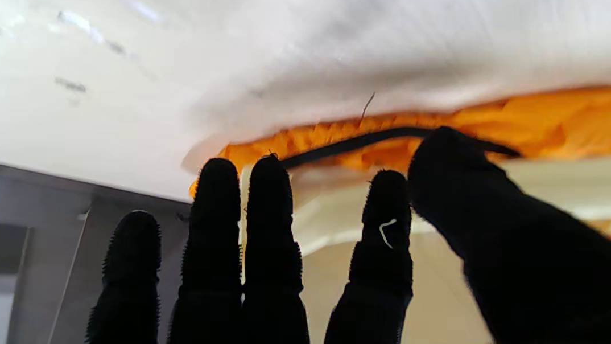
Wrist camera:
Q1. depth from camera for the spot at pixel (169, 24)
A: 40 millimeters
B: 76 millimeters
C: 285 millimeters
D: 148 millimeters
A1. D

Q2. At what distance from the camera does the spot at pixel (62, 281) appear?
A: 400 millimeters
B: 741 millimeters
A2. A

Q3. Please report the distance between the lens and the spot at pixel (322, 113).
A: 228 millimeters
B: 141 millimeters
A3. A

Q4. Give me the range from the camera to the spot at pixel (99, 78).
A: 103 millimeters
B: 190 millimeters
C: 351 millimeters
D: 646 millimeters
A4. B

